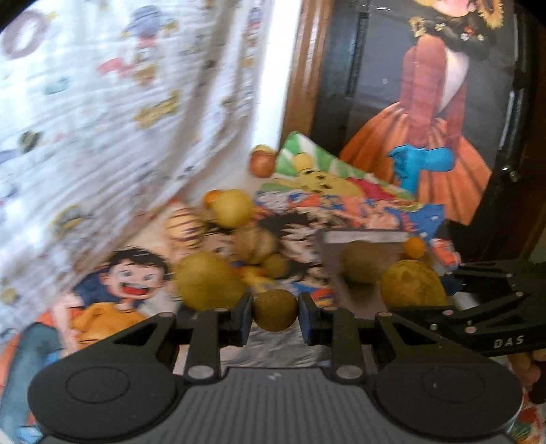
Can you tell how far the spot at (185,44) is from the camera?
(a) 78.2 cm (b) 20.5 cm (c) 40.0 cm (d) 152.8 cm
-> (b) 20.5 cm
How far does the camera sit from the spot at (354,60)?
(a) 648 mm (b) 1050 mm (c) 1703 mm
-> (a) 648 mm
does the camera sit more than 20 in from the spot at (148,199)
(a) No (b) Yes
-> (a) No
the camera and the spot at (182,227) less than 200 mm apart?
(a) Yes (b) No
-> (b) No
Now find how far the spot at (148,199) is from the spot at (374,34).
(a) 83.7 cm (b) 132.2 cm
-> (a) 83.7 cm
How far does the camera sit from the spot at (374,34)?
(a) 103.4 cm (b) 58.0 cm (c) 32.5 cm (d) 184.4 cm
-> (b) 58.0 cm
